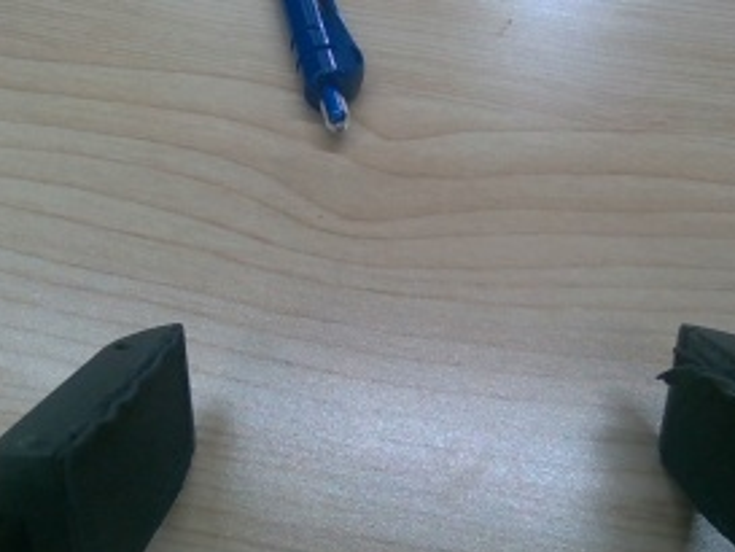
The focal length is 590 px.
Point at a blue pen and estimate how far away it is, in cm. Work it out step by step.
Location: (332, 60)
Edges: (300, 69), (360, 53)
Size in pixels = √((360 − 300)² + (69 − 53)²) = 62 px
True size ≈ 1.5 cm
Distance from the camera = focal length × true size ÷ size in pixels = 590 × 1.5 ÷ 62 = 14.3 cm
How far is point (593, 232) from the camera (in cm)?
12.5
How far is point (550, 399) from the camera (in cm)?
10.7
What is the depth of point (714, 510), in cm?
7.8
